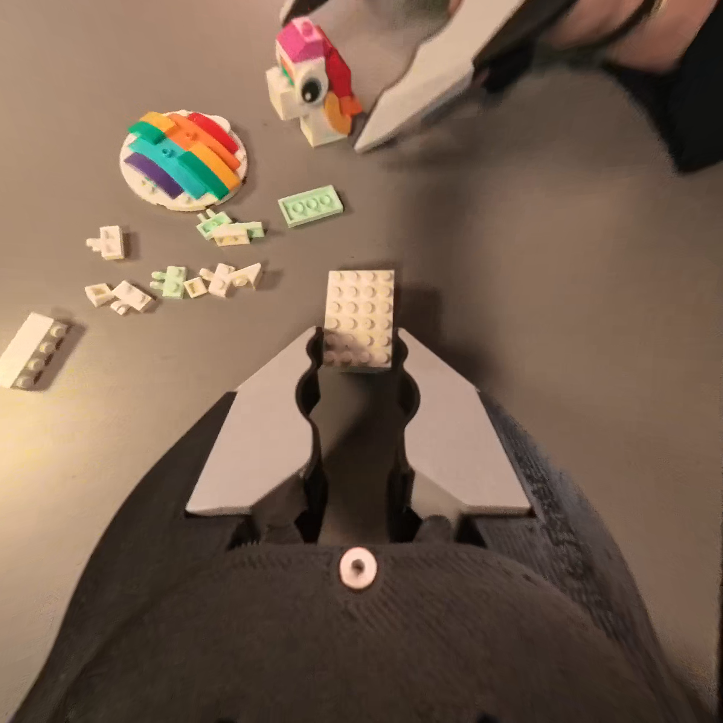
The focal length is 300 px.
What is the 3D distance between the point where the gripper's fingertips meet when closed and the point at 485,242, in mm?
100

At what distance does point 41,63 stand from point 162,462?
0.832 ft

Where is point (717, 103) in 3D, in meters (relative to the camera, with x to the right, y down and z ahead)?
(0.233, -0.169, 0.199)

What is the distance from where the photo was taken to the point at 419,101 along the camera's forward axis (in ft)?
0.496

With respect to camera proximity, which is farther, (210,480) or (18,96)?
(18,96)

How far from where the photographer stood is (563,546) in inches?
2.24

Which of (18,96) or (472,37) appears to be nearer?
(472,37)

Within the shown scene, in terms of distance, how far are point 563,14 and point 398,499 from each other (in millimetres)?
230

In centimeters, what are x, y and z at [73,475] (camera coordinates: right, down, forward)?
(-12.0, 4.7, 12.6)

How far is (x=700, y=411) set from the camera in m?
0.176

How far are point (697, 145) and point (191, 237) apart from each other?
344 mm

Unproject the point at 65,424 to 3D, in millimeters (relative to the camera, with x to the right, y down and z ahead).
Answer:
(-127, 27, 130)

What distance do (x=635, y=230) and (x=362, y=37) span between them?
0.748 ft

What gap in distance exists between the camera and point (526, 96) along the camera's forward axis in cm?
21.8

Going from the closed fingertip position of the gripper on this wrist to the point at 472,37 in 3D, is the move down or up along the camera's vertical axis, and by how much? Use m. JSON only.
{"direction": "up", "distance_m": 0.131}

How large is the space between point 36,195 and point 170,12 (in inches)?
5.84

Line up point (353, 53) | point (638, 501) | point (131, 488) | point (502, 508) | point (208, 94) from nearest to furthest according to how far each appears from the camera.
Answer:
point (502, 508)
point (131, 488)
point (638, 501)
point (208, 94)
point (353, 53)

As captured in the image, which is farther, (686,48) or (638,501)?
(686,48)

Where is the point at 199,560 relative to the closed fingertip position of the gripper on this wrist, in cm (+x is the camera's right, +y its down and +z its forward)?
(-2.9, 5.1, -9.8)

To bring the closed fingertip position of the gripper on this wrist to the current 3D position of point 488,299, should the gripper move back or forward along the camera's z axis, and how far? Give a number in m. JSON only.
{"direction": "forward", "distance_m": 0.023}

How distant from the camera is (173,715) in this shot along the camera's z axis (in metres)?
0.037

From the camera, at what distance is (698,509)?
162 mm

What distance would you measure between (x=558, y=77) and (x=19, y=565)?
418 millimetres

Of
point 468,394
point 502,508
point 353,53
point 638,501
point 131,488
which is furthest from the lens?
point 353,53

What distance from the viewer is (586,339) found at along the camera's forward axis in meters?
0.178

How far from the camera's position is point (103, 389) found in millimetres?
136

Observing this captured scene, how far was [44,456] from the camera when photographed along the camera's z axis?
0.414ft
